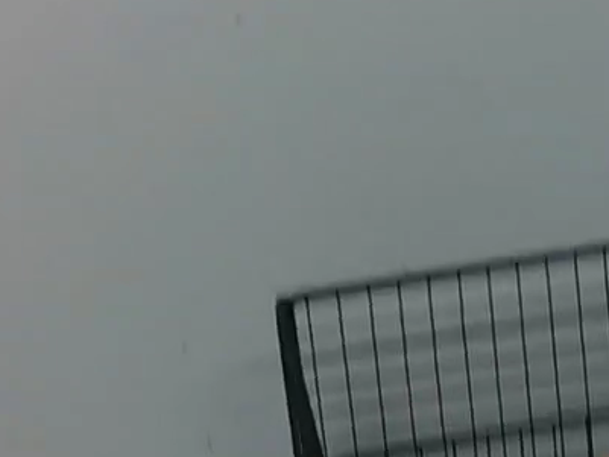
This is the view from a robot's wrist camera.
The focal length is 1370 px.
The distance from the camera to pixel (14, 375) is 57.9 centimeters.
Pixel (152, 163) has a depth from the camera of 56.6 centimeters.
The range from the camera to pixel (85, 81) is 55.5 centimeters.
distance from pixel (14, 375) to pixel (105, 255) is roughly 6.4 centimeters
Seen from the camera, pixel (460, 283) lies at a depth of 59.9 centimeters.
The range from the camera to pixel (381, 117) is 57.9 centimeters.
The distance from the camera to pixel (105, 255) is 57.4 centimeters.
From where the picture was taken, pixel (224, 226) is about 57.8 centimeters away.
